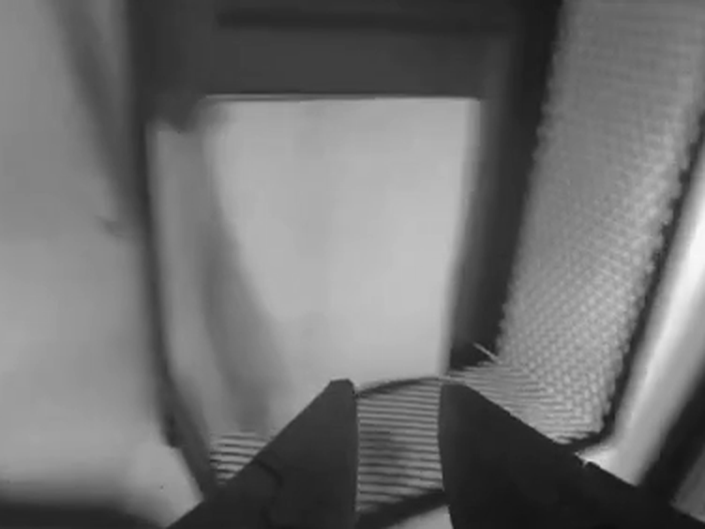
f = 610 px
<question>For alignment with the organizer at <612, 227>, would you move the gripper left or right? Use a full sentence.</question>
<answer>Relative to my fingers, the organizer at <612, 227> is on my right.</answer>
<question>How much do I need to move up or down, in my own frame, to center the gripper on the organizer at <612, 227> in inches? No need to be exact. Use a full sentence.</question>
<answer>In the gripper frame, the vertical correction needed to align with the organizer at <612, 227> is 1 in up.</answer>
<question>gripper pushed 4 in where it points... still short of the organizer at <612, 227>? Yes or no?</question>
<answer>no</answer>
